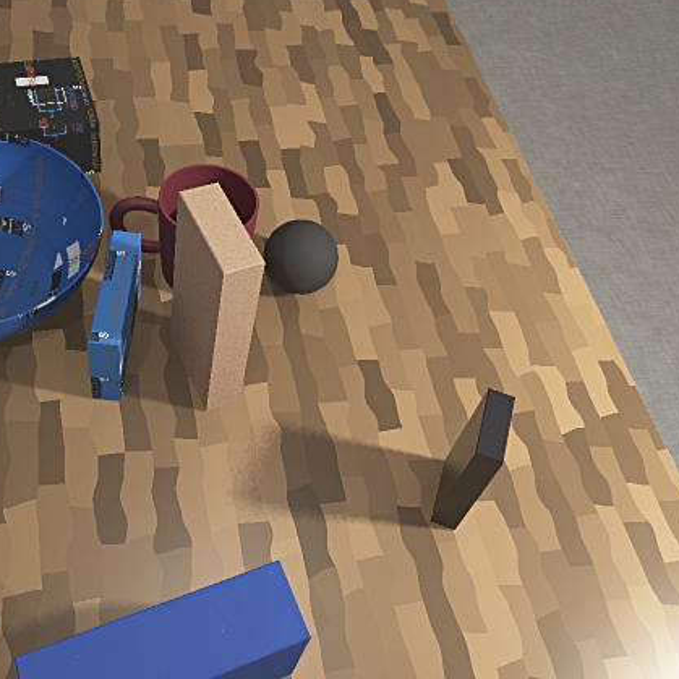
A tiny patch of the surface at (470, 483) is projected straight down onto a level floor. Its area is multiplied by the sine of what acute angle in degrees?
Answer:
0
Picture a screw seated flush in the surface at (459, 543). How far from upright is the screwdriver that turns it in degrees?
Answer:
0
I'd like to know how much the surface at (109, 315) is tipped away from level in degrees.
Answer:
0
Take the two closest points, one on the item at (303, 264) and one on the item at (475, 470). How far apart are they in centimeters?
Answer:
15.2
